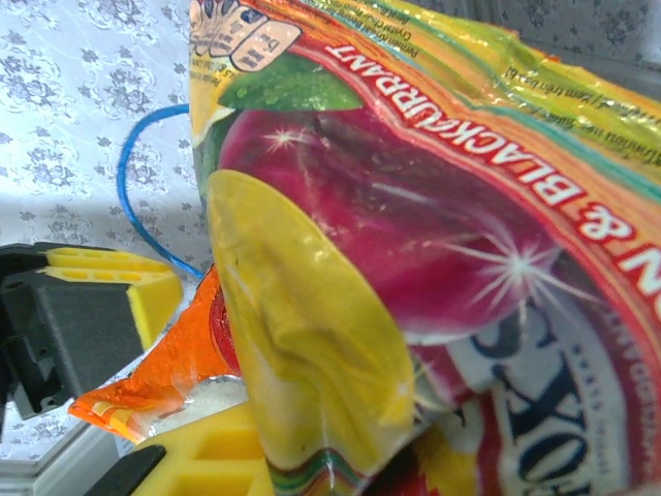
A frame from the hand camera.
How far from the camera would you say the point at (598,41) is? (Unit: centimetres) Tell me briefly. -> The point at (598,41) is at a depth of 53.0 centimetres.
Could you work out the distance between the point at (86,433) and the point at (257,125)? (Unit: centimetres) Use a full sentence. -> The distance separating the point at (86,433) and the point at (257,125) is roughly 74.7 centimetres.
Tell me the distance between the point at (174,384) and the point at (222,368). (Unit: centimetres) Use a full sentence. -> The actual distance between the point at (174,384) and the point at (222,368) is close to 1.5 centimetres.
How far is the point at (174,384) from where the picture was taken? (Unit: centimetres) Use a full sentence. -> From the viewpoint of this photo, the point at (174,384) is 10.4 centimetres away.
